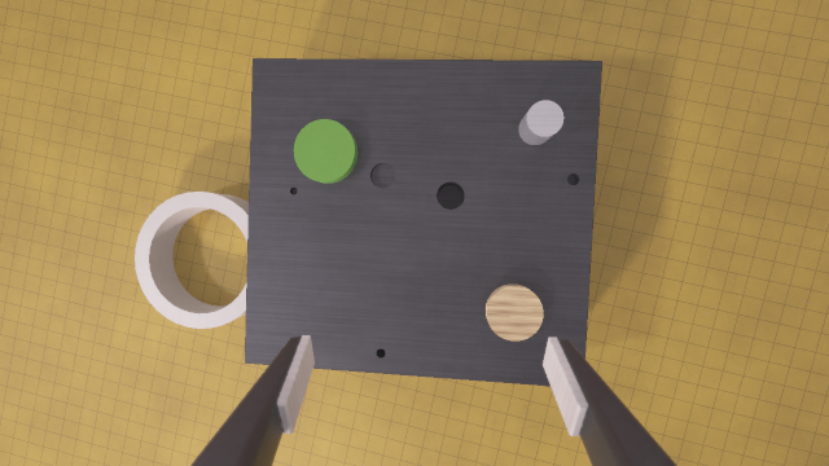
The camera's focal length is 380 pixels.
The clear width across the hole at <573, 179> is 7 millimetres.
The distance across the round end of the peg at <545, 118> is 18 millimetres.
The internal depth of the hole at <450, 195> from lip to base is 24 millimetres.
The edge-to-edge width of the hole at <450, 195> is 16 millimetres.
